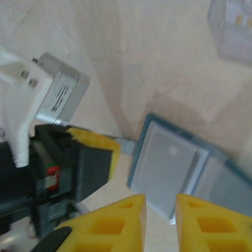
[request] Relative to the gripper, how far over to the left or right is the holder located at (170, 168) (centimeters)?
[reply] Right: 1.2 centimeters.
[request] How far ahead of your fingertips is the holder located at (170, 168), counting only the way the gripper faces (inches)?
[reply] 4.2 inches.
